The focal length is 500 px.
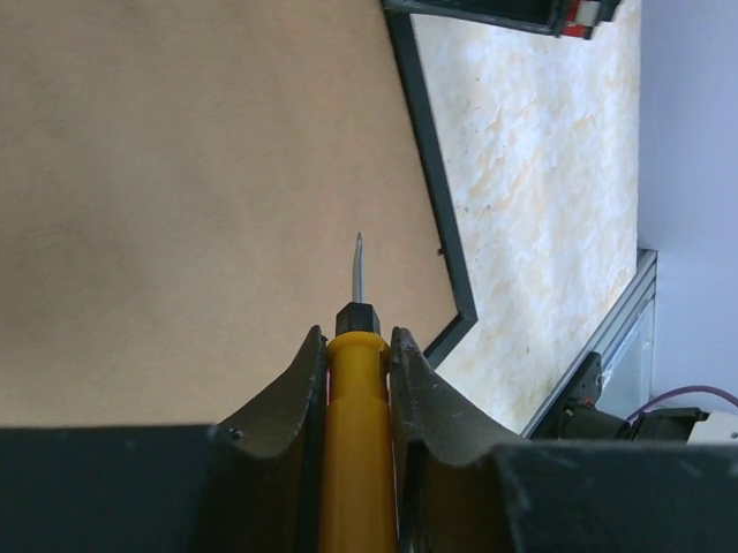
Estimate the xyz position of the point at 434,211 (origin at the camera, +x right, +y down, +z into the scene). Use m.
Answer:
(0.042, -0.042, 0.322)

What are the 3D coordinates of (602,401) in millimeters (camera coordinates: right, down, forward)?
(303, 162, 647)

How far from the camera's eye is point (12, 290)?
15.9 centimetres

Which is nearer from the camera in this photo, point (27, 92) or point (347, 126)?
point (27, 92)

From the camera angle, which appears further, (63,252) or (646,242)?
(646,242)

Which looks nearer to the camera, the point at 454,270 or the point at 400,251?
the point at 400,251

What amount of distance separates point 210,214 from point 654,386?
2.799 feet

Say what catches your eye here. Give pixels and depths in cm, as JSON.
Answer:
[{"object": "yellow-handled screwdriver", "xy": [359, 426], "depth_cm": 10.9}]

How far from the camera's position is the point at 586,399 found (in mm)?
572

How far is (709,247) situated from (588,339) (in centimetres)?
23.0

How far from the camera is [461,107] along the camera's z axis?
1.067 feet

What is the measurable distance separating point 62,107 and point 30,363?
0.09m

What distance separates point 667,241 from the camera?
684 mm

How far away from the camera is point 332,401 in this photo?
119 mm

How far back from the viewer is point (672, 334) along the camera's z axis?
0.76 meters

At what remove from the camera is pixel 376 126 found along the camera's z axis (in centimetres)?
27.2

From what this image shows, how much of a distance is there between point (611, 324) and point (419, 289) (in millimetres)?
407

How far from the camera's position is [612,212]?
22.00 inches
